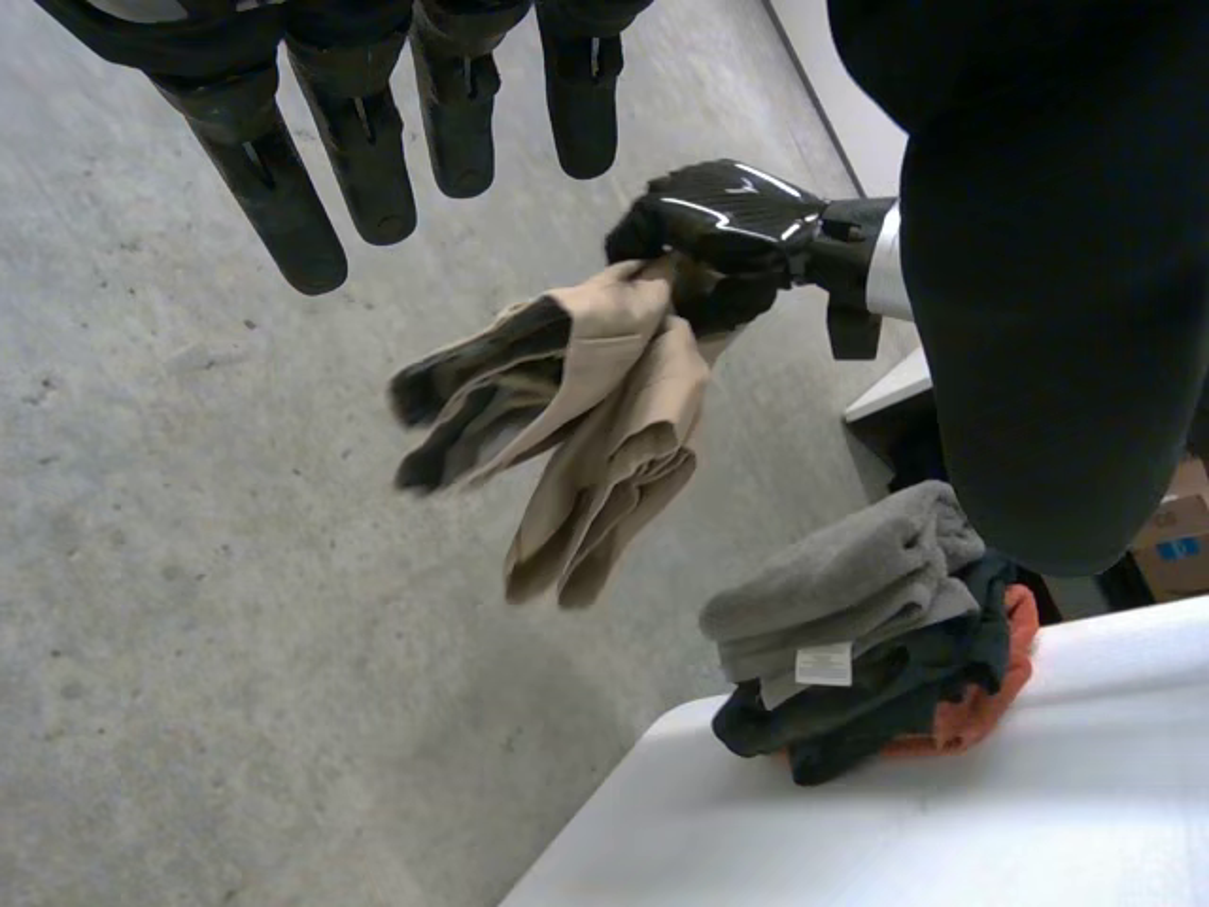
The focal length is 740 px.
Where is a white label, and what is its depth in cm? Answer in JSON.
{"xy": [824, 666], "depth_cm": 57.6}
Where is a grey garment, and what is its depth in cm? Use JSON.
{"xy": [858, 581], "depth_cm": 55.4}
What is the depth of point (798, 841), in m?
0.55
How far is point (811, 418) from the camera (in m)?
1.60
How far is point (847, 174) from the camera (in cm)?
255.5
